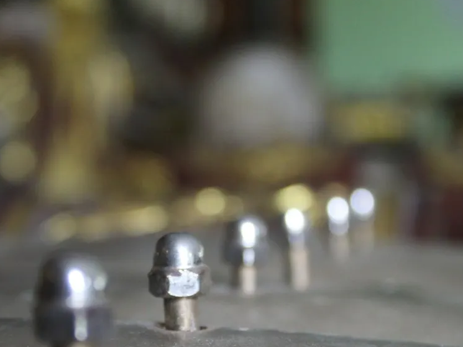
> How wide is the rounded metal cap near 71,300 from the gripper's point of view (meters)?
0.012
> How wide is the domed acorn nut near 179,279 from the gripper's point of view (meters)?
0.013
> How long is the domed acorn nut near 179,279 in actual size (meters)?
0.020
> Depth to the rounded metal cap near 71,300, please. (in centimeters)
26.4
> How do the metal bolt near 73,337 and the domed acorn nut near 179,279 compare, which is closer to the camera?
metal bolt
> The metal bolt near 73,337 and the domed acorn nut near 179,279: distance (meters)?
0.066
